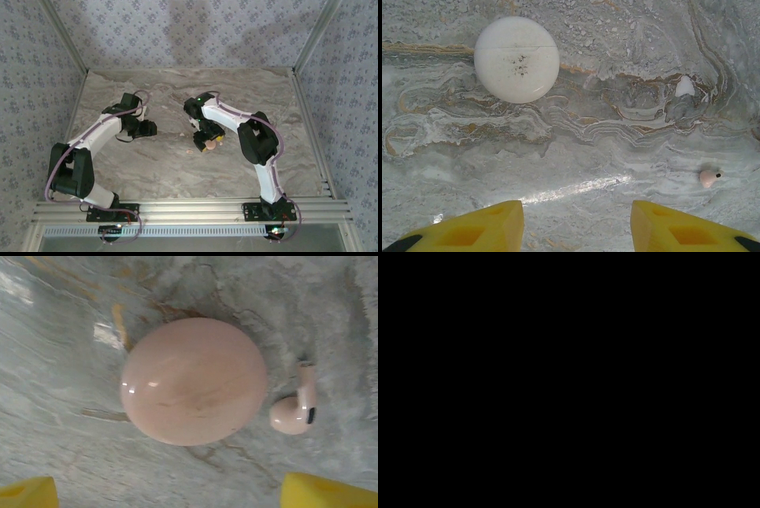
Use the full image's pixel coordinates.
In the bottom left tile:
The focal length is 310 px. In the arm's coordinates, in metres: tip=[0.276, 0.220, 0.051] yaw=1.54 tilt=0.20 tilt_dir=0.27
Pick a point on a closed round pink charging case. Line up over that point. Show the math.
Closed round pink charging case: pixel (193, 381)
Going straight down, the gripper lands at: (164, 439)
Error right in the picture ~ 0.009 m
Error up in the picture ~ 0.026 m
Picture right, in the arm's axes = (cos(yaw), sin(yaw)) = (cos(1.54), sin(1.54)) = (0.031, 1.000)
Picture up, in the arm's axes = (-sin(yaw), cos(yaw)) = (-1.000, 0.031)
Move = error right * picture right + error up * picture up = 0.009 * (0.031, 1.000) + 0.026 * (-1.000, 0.031) = (-0.026, 0.010) m
Goal = tip + move = (0.276, 0.220) + (-0.026, 0.010) = (0.250, 0.230) m
Distance to move = sqrt((-0.026)**2 + 0.010**2) = 0.028 m
Lined up to begin with (within 0.02 m)? 0.028 >= 0.02, so no
